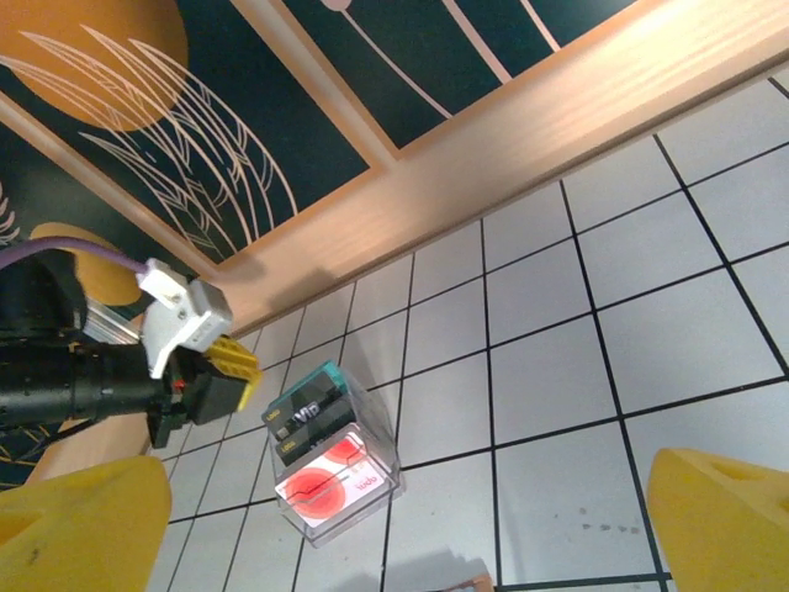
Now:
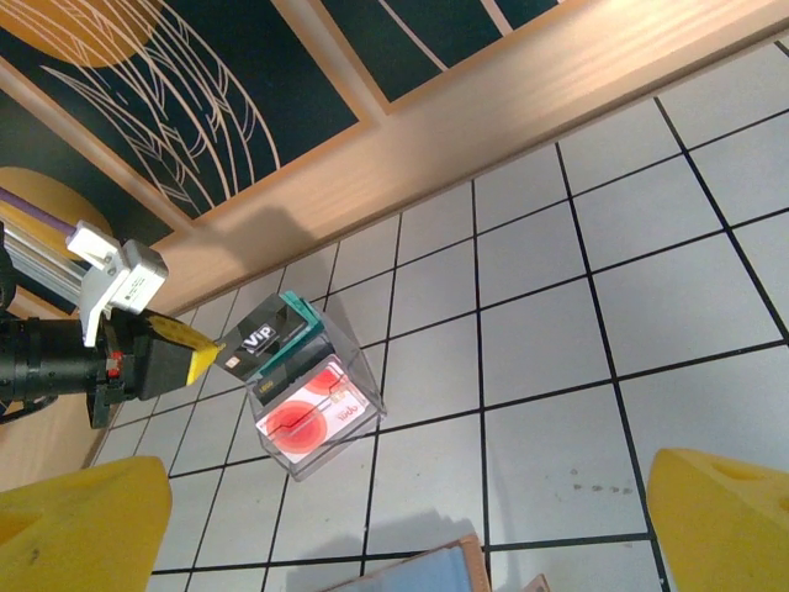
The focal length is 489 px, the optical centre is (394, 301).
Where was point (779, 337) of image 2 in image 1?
[780, 373]
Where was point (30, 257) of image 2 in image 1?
hidden
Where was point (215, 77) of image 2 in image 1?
[234, 134]
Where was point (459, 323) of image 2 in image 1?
[470, 361]
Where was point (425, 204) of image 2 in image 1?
[437, 243]
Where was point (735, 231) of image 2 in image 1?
[734, 266]
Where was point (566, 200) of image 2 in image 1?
[571, 237]
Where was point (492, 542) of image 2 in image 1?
[504, 582]
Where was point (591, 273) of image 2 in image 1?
[595, 310]
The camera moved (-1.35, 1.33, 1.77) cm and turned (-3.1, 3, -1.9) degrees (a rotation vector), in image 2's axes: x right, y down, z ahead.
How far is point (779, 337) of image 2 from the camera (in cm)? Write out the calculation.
Same point in image 1: (780, 373)
Lens distortion: small
Without the rotation = (780, 373) rotated by (3.1, -3, 1.9) degrees = (736, 356)
Shift in x = 736 − 779 = -43 px
Pixels from centre = 736 − 394 = 342 px
Depth = (focal length × move right − pixels from centre × move ahead) ÷ shift = (489 × (-1.35) − 342 × 1.77) ÷ (-43) = (-660.15 − 605.34) ÷ (-43) = -1265.49 ÷ (-43) = 29.4 cm
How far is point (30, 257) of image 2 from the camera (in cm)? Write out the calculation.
Same point in image 1: hidden, so can't triangulate
Estimated depth ≈ 76.3 cm
